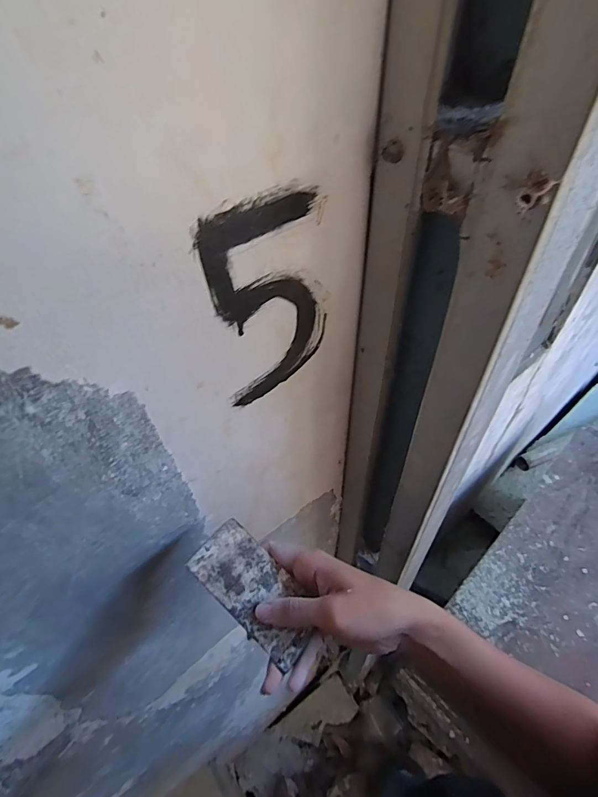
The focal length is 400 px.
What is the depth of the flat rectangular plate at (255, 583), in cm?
29.9
